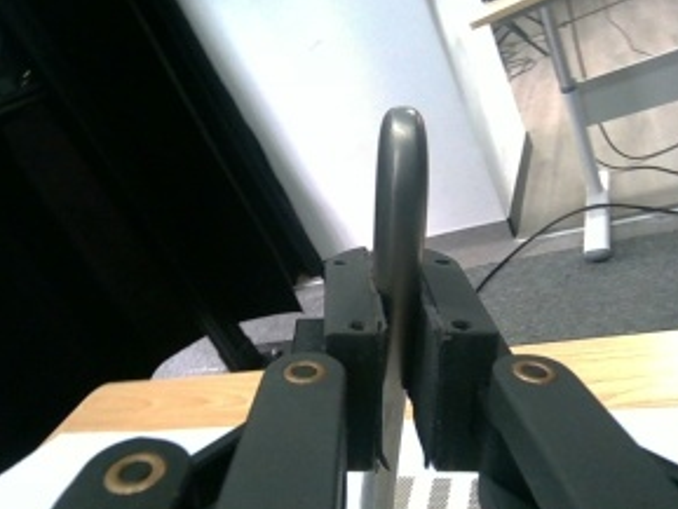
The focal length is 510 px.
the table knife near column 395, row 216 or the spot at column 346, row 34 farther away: the spot at column 346, row 34
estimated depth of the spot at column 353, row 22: 1.53 metres
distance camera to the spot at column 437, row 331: 0.08 metres
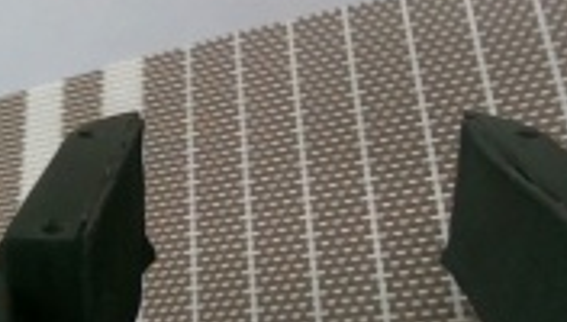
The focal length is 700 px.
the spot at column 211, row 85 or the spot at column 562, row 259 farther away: the spot at column 211, row 85
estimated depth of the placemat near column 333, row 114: 0.15 metres
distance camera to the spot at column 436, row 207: 0.14 metres
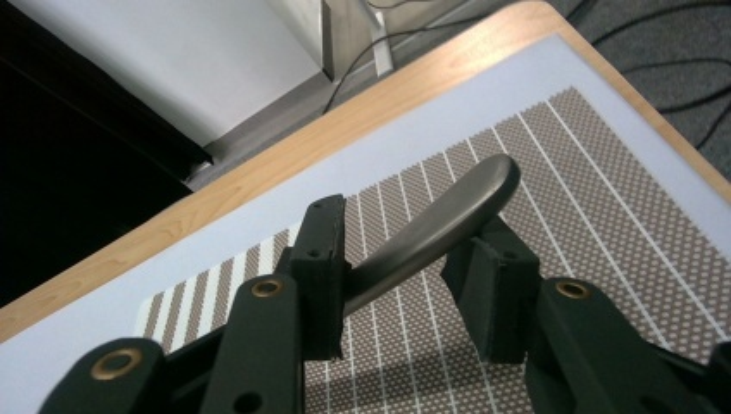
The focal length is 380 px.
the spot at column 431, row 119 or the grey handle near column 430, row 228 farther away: the spot at column 431, row 119
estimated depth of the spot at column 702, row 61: 0.80 metres
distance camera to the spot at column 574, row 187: 0.15 metres
